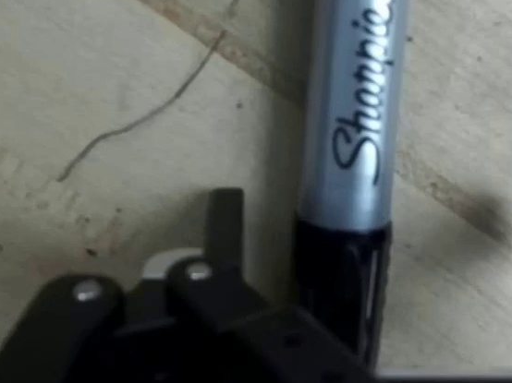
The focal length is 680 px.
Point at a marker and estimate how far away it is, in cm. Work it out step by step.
Pixel: (355, 41)
Edge pixels: (309, 86), (398, 93)
Apparent size = √((398 - 309)² + (93 - 86)²) = 89 px
True size ≈ 1.9 cm
Depth = focal length · true size / apparent size = 680 · 1.9 / 89 = 14.5 cm
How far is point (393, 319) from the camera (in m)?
0.175
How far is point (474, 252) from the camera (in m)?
0.175
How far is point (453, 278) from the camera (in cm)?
17.5
